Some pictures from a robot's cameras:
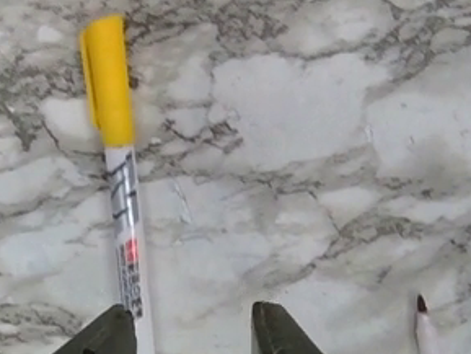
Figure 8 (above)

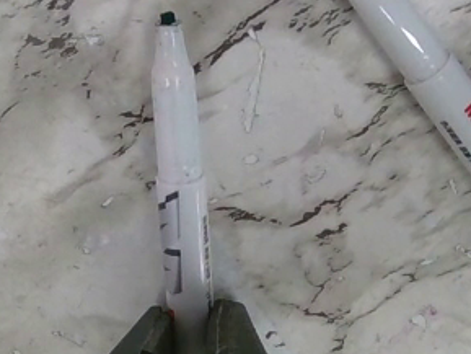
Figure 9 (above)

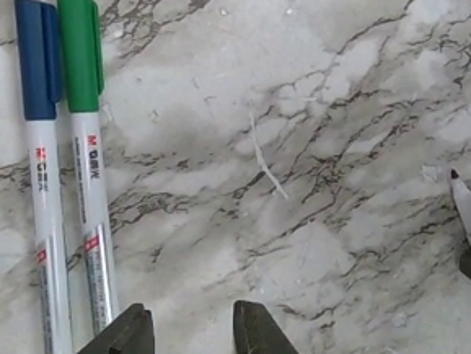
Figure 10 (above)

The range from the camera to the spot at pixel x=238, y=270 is 261 millimetres.
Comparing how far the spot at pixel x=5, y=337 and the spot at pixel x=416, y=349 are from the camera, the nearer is the spot at pixel x=5, y=337.
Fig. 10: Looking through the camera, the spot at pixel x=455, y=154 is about 296 millimetres away.
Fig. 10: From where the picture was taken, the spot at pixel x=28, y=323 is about 231 millimetres away.
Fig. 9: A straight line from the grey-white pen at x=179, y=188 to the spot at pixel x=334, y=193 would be 33 millimetres long.
